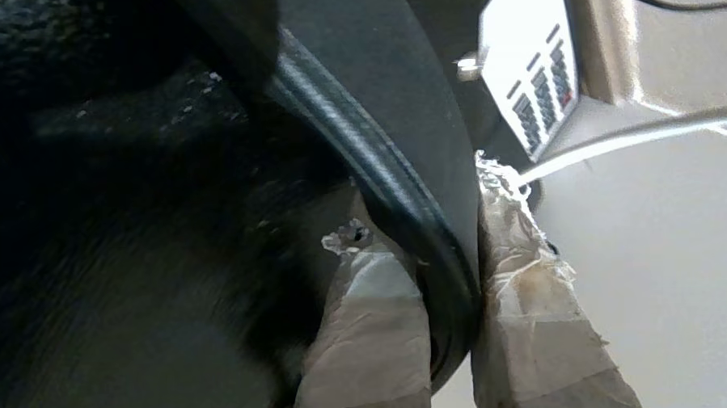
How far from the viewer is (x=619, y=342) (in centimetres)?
35.5

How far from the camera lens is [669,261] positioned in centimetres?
35.4

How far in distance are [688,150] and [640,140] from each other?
0.04 metres

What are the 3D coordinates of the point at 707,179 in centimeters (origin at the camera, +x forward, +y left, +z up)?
(35.7, -24.8, 1.7)

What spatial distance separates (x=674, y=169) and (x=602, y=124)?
6.6cm

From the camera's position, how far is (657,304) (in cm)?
34.9

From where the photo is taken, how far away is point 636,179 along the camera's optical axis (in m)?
0.38

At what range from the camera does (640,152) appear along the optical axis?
388 millimetres

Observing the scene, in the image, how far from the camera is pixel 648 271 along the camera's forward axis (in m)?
0.36

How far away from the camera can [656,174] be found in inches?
14.85

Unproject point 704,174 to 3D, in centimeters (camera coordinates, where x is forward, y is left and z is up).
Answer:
(36.0, -24.8, 2.2)

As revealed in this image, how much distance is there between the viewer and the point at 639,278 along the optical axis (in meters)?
0.36

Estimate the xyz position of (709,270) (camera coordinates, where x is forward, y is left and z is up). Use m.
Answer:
(0.339, -0.237, -0.045)

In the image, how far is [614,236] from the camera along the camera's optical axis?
381mm
